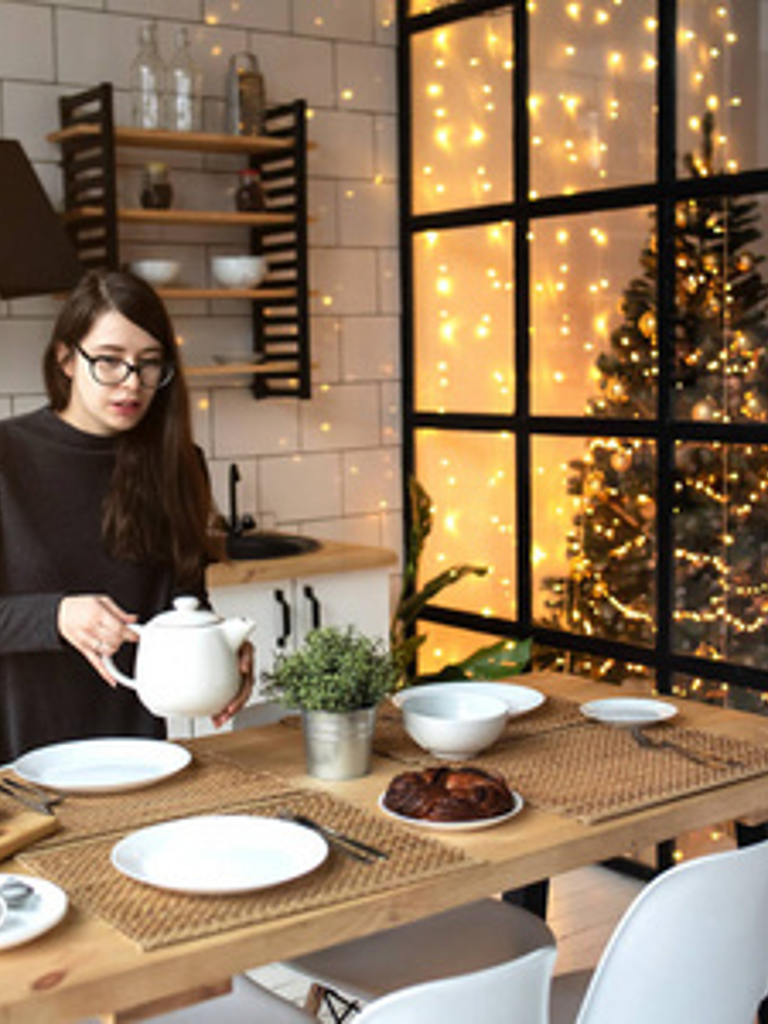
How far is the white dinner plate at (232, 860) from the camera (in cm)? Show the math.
Endpoints: (109, 853), (330, 853)
Physical size ~ 24.1 cm
Apparent size = 330 - 109 = 221 px
Focal length ~ 1520 px
Distance from the camera = focal length * physical size / apparent size = 1520 * 24.1 / 221 = 165.8 cm
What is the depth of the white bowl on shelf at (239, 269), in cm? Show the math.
Endpoints: (210, 271), (267, 271)
Physical size ~ 14.8 cm
Apparent size = 267 - 210 = 57 px
Distance from the camera = focal length * physical size / apparent size = 1520 * 14.8 / 57 = 394.7 cm
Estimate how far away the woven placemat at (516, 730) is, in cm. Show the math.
Endpoints: (377, 733), (582, 722)
Physical size ~ 30.2 cm
Apparent size = sqrt((582 - 377)**2 + (733 - 722)**2) = 205 px
Distance from the camera = focal length * physical size / apparent size = 1520 * 30.2 / 205 = 223.9 cm
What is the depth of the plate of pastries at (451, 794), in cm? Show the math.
Endpoints: (378, 799), (523, 799)
Physical size ~ 17.2 cm
Apparent size = 523 - 378 = 145 px
Distance from the camera = focal length * physical size / apparent size = 1520 * 17.2 / 145 = 180.3 cm
